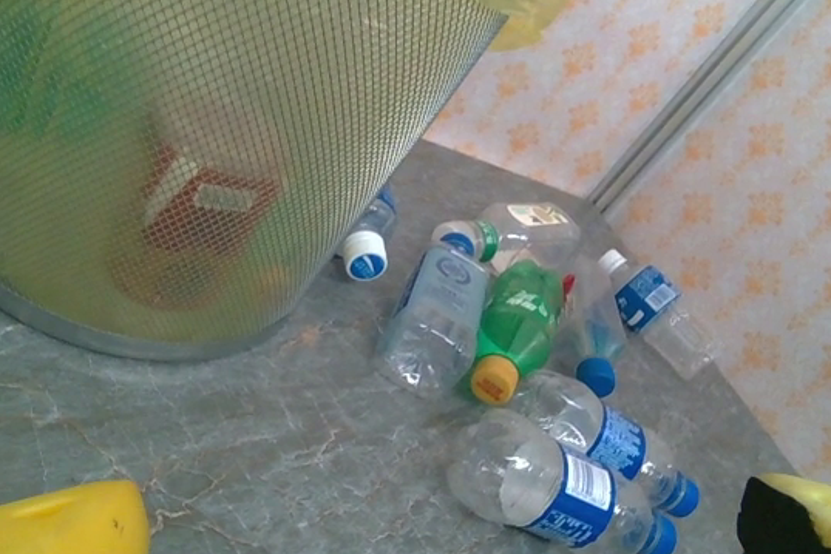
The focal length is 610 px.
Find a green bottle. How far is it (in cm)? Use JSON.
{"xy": [522, 310], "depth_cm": 45.0}
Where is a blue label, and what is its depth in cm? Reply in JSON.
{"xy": [649, 292], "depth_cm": 64.7}
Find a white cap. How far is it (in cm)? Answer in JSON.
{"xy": [365, 252], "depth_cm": 42.5}
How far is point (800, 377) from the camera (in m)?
0.727
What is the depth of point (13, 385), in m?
0.271
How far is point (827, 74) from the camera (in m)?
0.756
